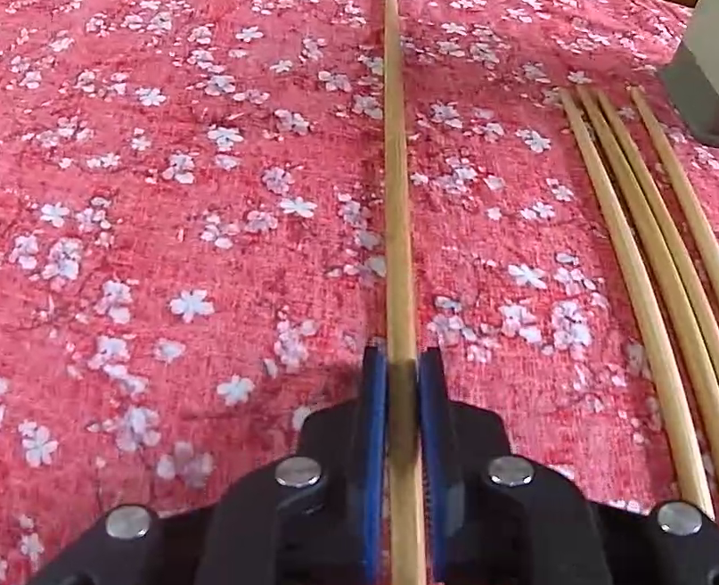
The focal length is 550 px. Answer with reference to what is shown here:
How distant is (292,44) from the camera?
214 millimetres

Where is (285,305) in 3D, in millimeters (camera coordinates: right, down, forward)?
(-20, 4, 147)

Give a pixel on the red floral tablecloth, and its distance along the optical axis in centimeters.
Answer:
(45, 232), 15.3 centimeters

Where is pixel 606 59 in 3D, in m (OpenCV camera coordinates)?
(0.120, -0.112, 0.230)

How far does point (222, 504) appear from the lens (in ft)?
0.243

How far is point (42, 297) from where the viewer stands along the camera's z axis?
0.142m

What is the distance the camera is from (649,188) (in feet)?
0.580

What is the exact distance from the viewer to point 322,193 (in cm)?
17.0

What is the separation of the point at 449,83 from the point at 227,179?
99 mm

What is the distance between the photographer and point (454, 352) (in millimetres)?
143

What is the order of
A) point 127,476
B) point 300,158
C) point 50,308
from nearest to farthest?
1. point 127,476
2. point 50,308
3. point 300,158

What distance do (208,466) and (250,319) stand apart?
0.135 feet

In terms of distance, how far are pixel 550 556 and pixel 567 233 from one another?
0.127 metres

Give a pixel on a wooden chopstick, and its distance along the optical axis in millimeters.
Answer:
(397,185), 167 millimeters

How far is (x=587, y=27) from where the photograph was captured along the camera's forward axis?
247 mm

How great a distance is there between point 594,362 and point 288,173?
0.111 m

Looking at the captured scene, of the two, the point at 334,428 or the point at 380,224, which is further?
the point at 380,224

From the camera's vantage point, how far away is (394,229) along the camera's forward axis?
15.8 centimetres

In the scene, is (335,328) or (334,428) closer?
(334,428)
